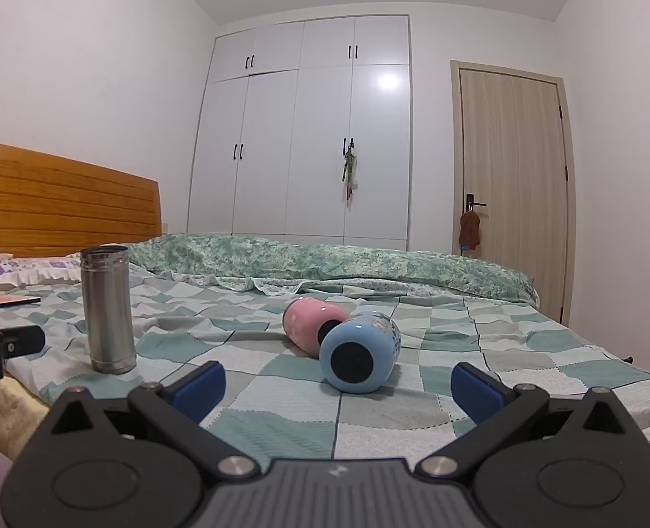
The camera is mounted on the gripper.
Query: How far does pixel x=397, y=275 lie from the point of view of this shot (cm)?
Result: 109.9 centimeters, roughly.
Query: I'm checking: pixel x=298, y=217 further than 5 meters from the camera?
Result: no
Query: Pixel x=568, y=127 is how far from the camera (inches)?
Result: It's roughly 77.5 inches from the lens.
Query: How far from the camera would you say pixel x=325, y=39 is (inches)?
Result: Roughly 94.0 inches from the viewpoint.
